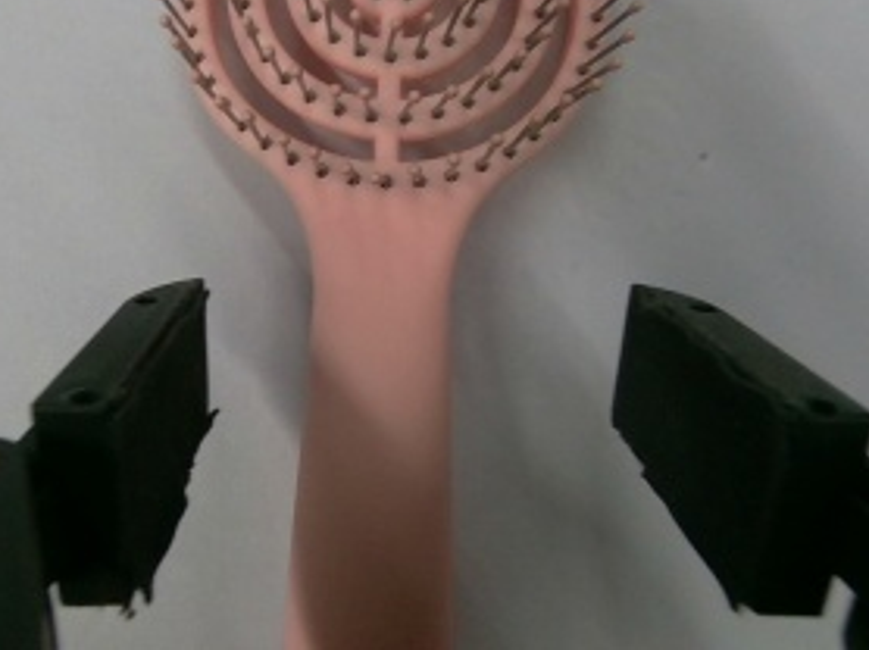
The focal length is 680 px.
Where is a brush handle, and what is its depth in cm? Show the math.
Pixel: (373, 532)
Edge pixels: (303, 420), (447, 424)
Apparent size = √((447 − 303)² + (424 − 420)²) = 144 px
Actual size ≈ 2.1 cm
Distance from the camera = focal length × actual size / apparent size = 680 × 2.1 / 144 = 9.9 cm
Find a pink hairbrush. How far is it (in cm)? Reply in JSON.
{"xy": [398, 35], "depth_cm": 10.4}
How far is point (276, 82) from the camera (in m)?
0.105
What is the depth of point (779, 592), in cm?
6.7
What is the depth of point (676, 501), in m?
0.081
